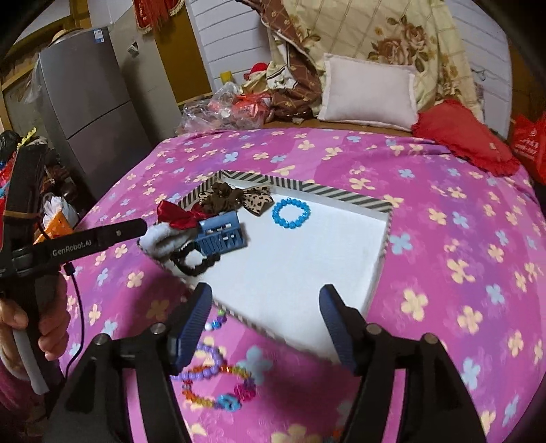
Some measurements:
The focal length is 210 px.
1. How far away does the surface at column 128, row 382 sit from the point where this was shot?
17.8 centimeters, roughly.
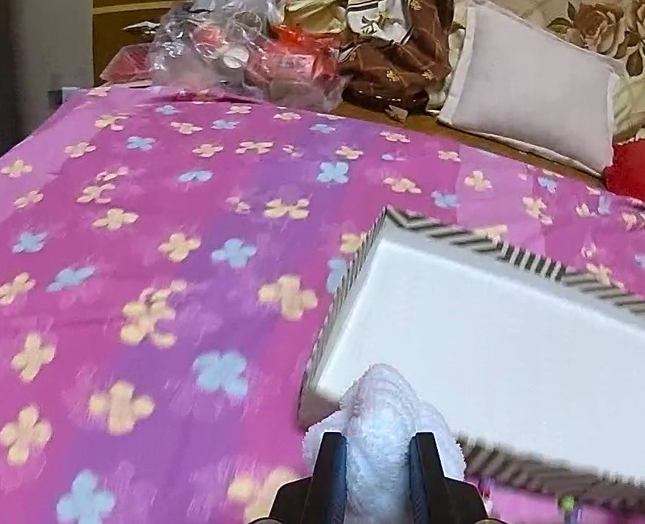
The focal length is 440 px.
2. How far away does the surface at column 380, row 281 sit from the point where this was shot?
36.9 centimeters, roughly.
